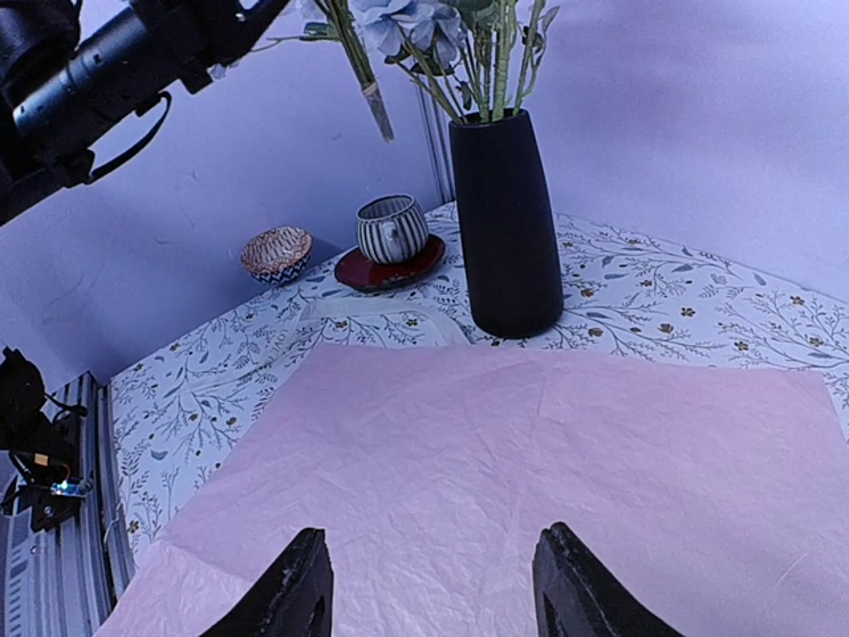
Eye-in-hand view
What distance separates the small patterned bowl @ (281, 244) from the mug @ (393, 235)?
24.2 centimetres

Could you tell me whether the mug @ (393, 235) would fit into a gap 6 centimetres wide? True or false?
false

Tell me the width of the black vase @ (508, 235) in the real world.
8.6 centimetres

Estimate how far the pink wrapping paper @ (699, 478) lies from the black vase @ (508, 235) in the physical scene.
25.4 centimetres

